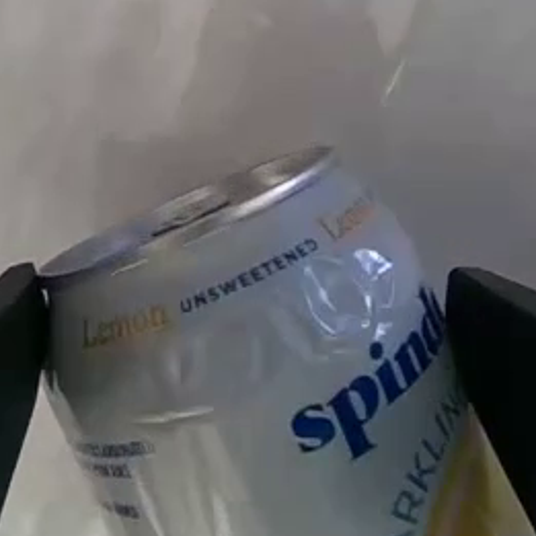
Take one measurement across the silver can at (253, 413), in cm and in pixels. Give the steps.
Actual span ≈ 5.6 cm
Edges: (88, 481), (446, 336)
Span in the image = √((446 - 88)² + (481 - 336)²) = 386 px
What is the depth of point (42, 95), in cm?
14.2
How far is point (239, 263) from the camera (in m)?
0.088
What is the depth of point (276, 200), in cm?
9.2
